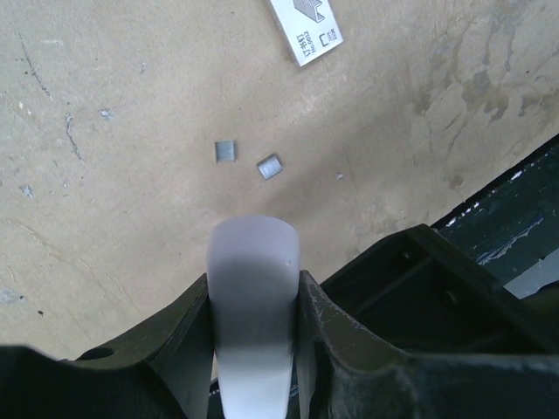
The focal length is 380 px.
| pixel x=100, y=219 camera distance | 25.4 cm. |
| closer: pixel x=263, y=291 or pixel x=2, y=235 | Pixel x=263, y=291. |
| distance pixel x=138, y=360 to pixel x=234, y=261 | 4.6 cm. |
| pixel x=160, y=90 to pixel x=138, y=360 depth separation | 16.7 cm. |
